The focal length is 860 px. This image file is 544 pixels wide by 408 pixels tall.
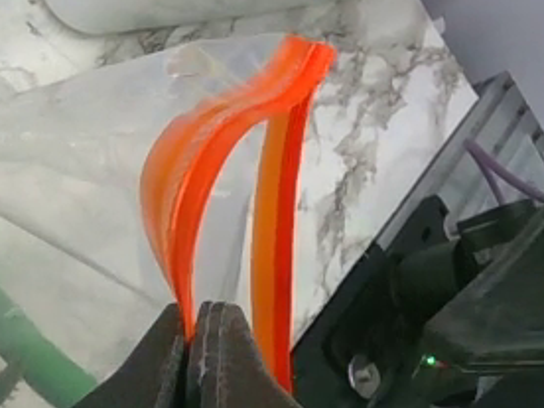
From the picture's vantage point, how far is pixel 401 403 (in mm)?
592

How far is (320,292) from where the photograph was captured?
57.4cm

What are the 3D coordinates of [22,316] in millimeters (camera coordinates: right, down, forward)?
(-116, 52, 392)

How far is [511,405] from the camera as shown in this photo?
8.56 inches

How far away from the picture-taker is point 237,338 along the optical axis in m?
0.124

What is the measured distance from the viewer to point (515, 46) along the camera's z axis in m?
0.823

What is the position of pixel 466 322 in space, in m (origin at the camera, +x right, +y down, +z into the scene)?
(0.041, 0.025, 0.183)

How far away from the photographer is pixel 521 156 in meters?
0.822

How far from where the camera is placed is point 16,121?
43.7cm

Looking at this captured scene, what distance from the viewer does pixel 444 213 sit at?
27.29 inches

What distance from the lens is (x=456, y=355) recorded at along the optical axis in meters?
0.180
